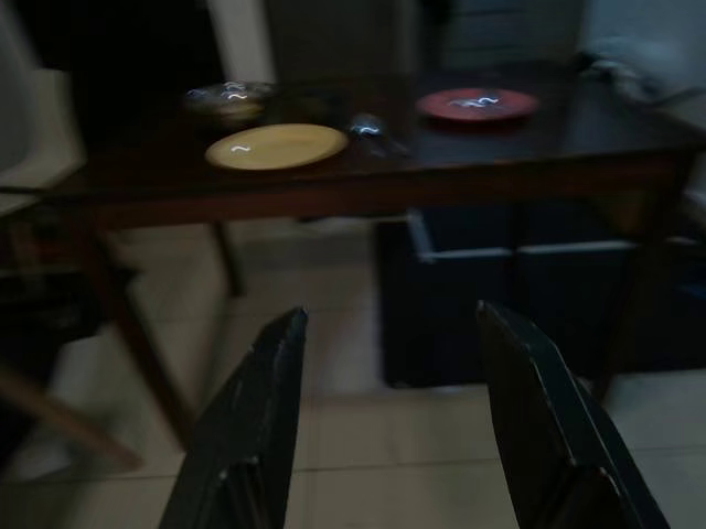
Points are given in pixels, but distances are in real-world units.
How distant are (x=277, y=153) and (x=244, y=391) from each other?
68.4cm

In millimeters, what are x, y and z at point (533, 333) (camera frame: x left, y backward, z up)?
(-34, -86, -14)

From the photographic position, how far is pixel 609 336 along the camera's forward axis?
90.5 centimetres

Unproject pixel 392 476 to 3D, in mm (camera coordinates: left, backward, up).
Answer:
(-77, -954, -457)

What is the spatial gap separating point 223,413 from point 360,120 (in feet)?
2.622

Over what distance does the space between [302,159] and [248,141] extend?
0.124 metres

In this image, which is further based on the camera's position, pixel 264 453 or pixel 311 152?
pixel 311 152

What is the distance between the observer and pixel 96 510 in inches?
37.08

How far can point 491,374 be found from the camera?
0.099 metres

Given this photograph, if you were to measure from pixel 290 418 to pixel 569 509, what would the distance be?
52 millimetres

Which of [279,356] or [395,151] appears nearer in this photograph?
[279,356]

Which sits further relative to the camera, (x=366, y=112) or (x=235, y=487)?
(x=366, y=112)

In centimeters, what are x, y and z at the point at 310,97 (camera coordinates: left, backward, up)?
(8.2, -81.0, 29.9)

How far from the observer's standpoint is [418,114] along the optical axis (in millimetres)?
844

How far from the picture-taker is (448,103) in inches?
33.81

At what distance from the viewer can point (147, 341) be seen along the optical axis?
844 millimetres

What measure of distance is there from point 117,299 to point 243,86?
0.467 meters

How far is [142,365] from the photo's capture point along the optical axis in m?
0.860

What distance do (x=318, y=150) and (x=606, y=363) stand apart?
0.721 meters

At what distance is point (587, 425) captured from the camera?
0.070 meters

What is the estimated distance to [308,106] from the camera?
0.817 metres
